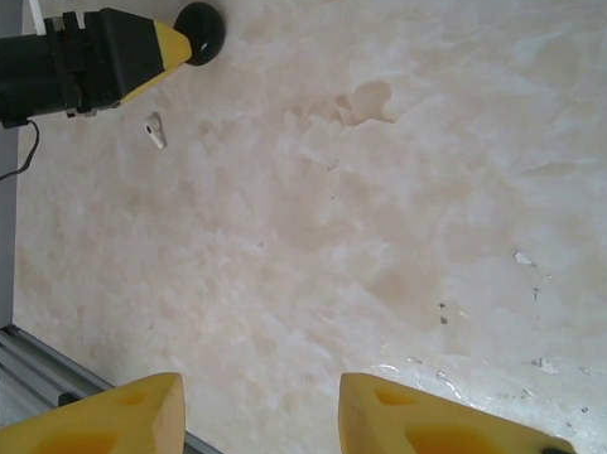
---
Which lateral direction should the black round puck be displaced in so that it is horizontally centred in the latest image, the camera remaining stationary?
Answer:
right
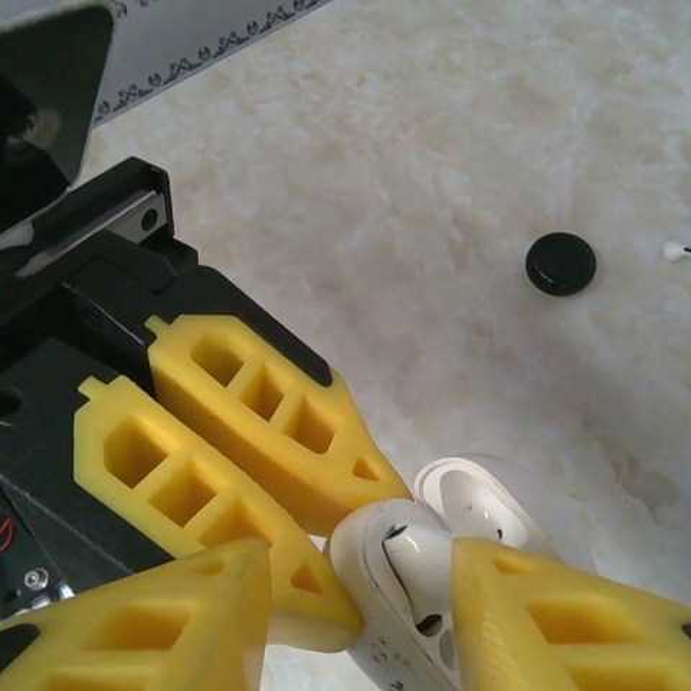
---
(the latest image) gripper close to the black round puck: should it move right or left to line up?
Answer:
right
